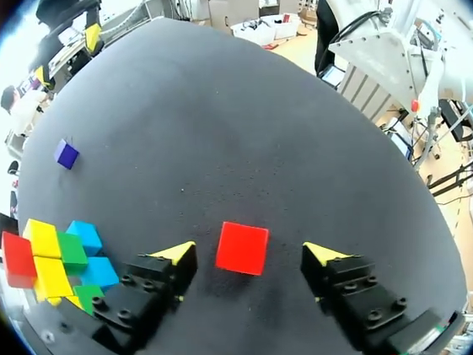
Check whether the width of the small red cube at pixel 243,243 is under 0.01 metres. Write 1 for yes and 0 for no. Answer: 0
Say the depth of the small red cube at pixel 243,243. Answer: 11.1 centimetres
